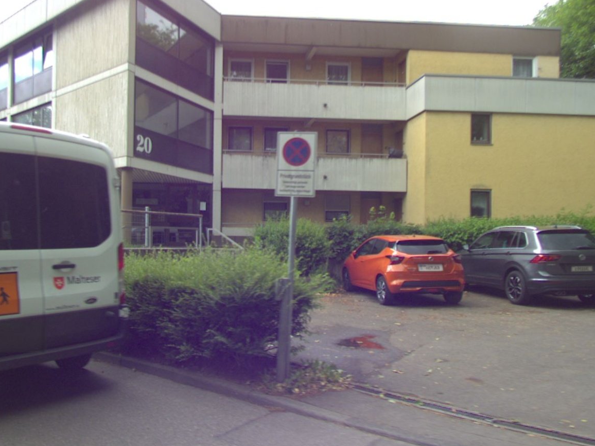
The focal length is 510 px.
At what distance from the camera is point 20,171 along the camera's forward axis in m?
3.54

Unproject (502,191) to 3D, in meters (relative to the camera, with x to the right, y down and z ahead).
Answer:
(7.29, -1.11, 19.60)

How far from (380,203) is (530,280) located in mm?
11363

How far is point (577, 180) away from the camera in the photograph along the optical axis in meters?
20.2

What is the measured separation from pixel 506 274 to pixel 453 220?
7.29 meters

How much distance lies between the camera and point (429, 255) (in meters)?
11.0

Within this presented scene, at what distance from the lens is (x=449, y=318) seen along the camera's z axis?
9.51 m

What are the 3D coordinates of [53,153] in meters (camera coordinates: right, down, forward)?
(-1.87, -0.52, 3.75)

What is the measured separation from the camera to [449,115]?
19.4 meters

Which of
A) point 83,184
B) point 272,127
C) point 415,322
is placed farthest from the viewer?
point 272,127

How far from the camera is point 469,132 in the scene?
63.9 ft

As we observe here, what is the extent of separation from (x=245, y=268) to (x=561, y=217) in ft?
55.4

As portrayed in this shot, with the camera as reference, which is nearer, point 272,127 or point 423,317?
point 423,317

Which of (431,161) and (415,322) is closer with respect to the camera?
(415,322)

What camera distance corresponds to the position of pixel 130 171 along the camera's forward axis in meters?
4.55

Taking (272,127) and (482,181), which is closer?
(482,181)

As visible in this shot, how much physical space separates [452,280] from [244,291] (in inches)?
279

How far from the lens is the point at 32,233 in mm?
3636

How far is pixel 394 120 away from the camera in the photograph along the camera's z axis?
2063 centimetres

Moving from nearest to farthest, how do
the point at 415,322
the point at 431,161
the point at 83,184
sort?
the point at 83,184 → the point at 415,322 → the point at 431,161

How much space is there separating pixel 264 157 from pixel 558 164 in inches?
422

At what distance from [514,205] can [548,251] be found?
933 cm

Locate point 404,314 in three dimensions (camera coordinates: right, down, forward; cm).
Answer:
(198, 168, 996)
